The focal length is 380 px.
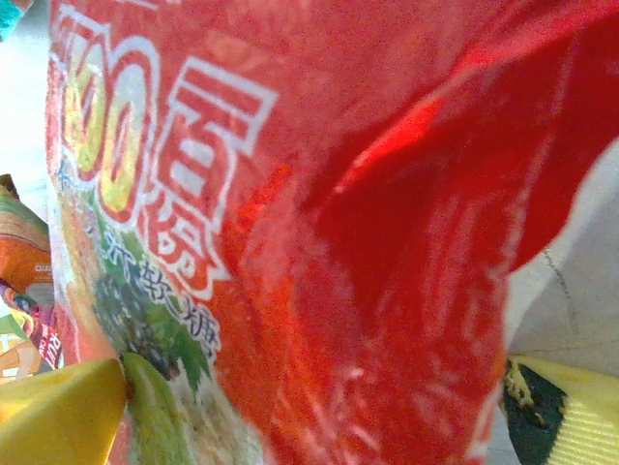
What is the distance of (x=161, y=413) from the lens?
0.085 metres

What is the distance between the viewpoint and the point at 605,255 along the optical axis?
0.235 ft

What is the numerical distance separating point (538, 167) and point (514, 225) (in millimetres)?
12

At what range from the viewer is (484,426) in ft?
0.310

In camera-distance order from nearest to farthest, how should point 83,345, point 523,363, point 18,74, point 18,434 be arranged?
point 18,434
point 523,363
point 83,345
point 18,74

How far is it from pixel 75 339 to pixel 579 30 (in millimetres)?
143

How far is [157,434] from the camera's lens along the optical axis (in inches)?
3.40

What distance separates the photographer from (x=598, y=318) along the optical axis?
0.076 metres

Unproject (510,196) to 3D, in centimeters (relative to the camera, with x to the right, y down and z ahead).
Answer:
(4.1, -0.7, 7.5)

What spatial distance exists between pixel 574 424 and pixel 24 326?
0.303m

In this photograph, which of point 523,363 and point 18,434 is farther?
point 523,363

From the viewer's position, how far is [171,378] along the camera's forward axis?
7.9cm

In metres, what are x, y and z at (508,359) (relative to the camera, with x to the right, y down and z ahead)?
(0.048, 0.030, 0.089)

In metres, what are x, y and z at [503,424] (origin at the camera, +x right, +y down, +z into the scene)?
(0.050, 0.048, 0.095)

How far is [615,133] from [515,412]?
0.203ft

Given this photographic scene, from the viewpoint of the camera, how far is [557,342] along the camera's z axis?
8.2 cm

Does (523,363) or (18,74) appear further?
(18,74)

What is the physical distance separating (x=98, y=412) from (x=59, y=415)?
1.3cm

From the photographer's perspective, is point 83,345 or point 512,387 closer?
point 512,387

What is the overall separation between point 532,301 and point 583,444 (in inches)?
1.09

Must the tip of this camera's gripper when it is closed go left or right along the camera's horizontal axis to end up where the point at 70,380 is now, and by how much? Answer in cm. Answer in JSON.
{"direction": "left", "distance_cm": 4.9}

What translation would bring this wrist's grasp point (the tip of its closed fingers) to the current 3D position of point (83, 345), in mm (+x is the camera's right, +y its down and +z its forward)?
(-67, -2, 19)

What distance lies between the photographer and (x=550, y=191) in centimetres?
7.3

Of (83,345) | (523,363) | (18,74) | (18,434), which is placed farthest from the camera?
(18,74)

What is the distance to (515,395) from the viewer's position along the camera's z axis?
0.086 meters

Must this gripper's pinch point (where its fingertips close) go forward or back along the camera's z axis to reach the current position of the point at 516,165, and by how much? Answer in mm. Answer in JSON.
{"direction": "back", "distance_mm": 20}

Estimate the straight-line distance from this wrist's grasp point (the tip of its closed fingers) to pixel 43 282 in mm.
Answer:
207
